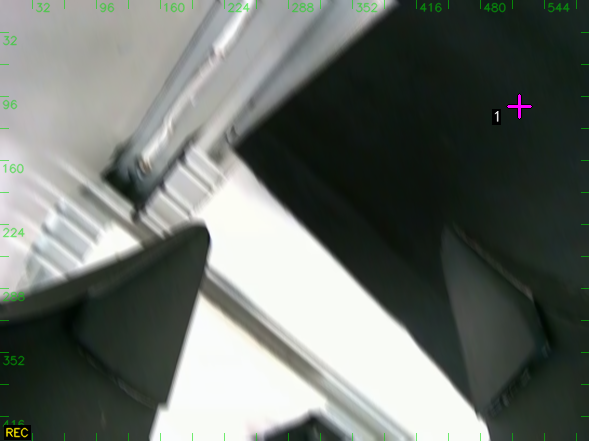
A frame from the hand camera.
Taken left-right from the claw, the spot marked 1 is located 7.5 centimetres right.
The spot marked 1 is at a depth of 16.2 centimetres.
